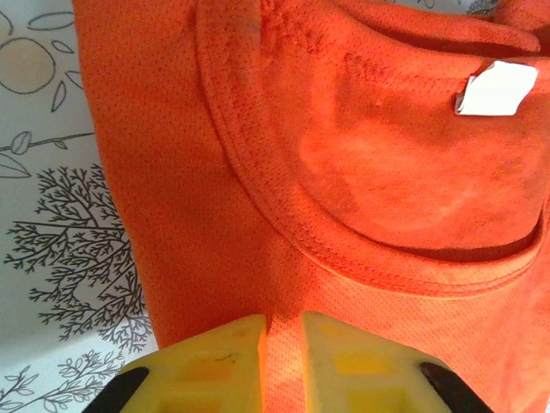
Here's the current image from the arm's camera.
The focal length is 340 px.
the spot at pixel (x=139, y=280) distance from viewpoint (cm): 10
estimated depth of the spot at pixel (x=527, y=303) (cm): 16
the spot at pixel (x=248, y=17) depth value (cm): 9
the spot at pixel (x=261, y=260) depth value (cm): 10
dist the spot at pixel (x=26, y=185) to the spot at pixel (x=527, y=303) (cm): 20
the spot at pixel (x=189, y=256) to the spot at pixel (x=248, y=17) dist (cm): 7
